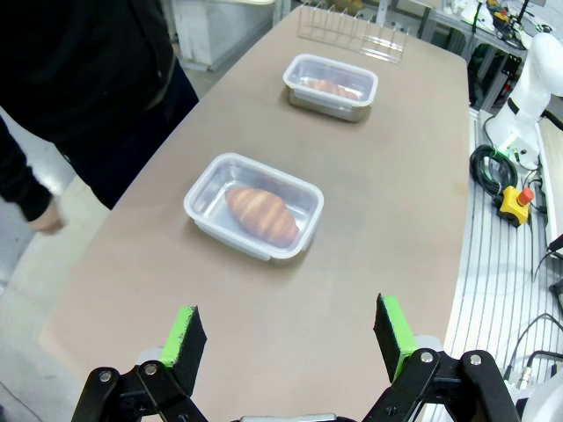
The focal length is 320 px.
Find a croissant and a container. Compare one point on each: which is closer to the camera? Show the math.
Croissant: at (260, 211), depth ≈ 47.3 cm
Container: at (231, 170), depth ≈ 53.4 cm
Comparison: 47.3 < 53.4
Answer: croissant
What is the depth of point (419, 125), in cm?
65.8
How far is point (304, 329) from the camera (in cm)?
43.2
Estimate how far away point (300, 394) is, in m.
0.385
